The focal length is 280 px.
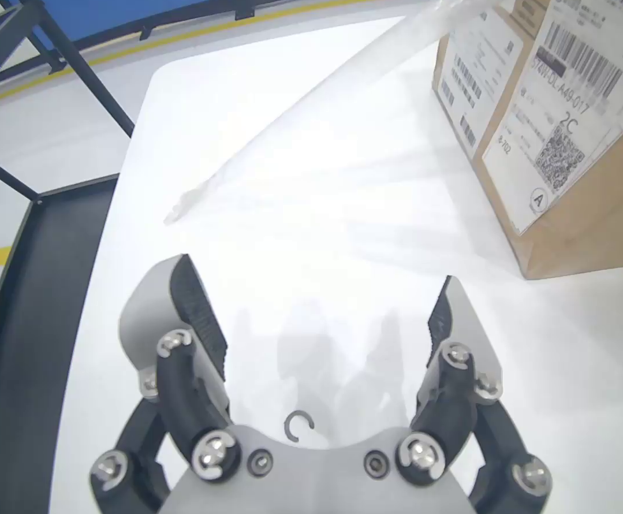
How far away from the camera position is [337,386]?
0.179 m

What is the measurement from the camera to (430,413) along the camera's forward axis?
0.068m

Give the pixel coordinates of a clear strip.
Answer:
(312, 96)

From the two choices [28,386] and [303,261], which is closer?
[303,261]

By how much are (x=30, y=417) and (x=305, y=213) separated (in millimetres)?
464

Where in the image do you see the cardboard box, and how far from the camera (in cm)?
(593, 155), 12.4 cm

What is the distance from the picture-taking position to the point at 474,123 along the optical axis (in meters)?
0.229

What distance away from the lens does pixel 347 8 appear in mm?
1693

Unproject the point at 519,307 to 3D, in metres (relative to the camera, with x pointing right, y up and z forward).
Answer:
(0.145, -0.035, 0.184)

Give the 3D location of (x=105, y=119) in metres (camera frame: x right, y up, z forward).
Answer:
(-1.072, 0.717, 1.424)

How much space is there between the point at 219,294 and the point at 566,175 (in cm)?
24.2

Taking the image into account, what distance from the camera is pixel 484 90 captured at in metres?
0.206

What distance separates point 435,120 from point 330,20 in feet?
6.145

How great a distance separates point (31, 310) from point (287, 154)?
52.9cm

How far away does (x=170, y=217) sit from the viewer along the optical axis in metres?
0.268

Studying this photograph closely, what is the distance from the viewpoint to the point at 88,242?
1.795 feet

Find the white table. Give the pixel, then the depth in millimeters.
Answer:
(345, 224), 238 millimeters

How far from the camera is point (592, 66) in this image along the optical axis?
0.375ft

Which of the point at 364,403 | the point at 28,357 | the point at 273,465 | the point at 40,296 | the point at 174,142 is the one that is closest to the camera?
the point at 273,465

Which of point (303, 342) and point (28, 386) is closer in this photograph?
point (303, 342)
